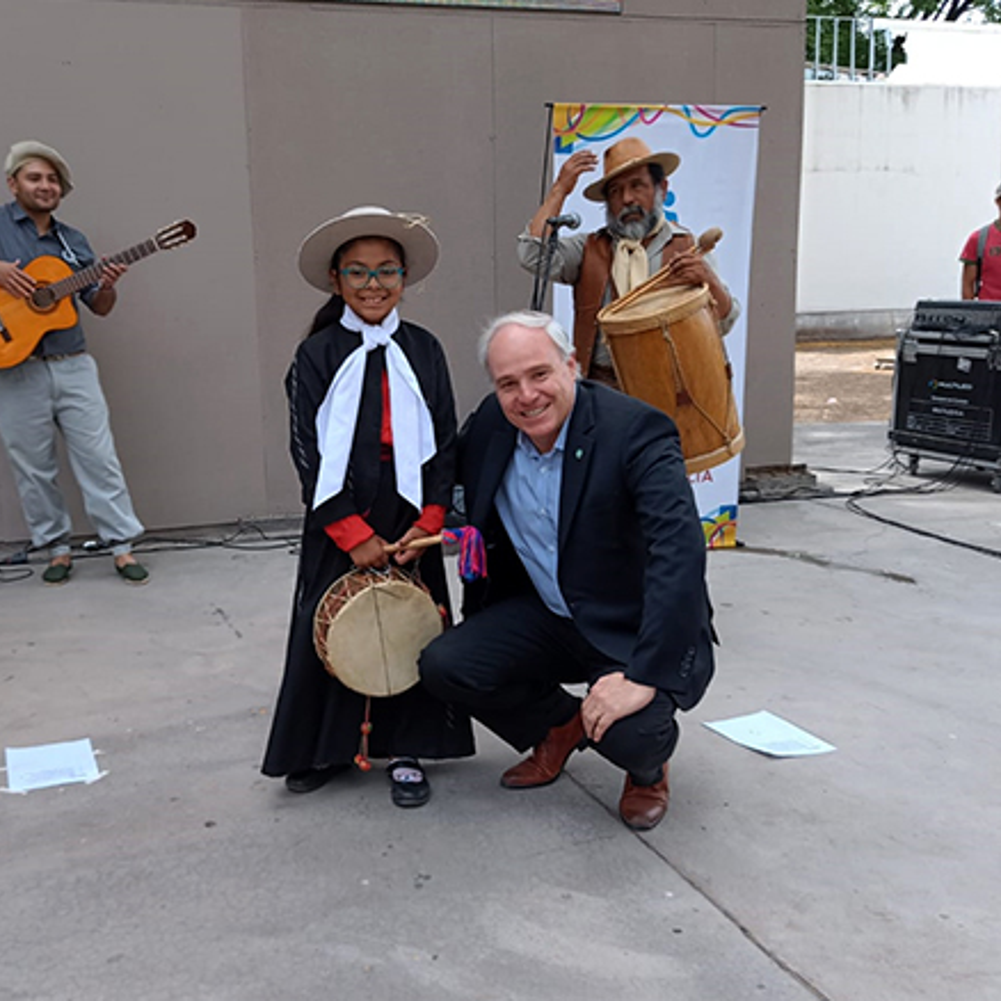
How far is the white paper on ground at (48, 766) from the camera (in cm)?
331.2
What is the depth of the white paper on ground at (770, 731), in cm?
343.8
